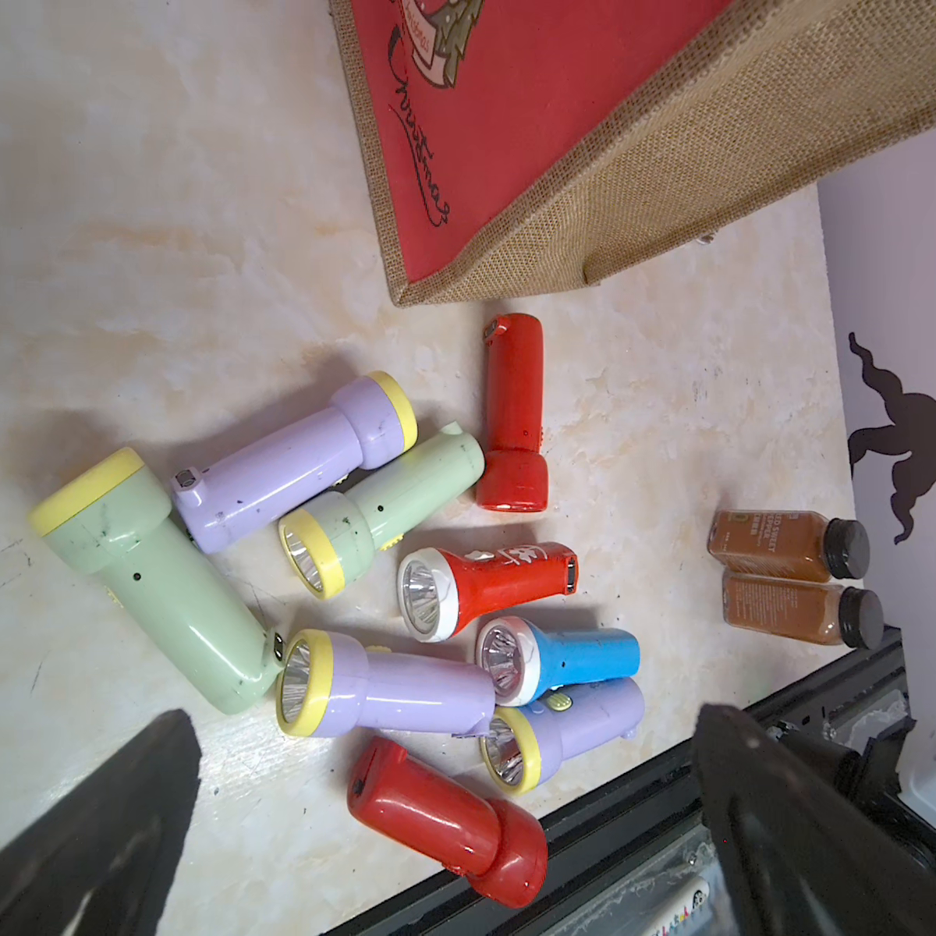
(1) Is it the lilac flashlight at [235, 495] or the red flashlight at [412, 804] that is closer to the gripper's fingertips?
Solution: lilac flashlight
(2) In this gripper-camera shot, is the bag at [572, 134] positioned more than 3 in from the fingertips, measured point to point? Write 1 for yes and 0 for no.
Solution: 1
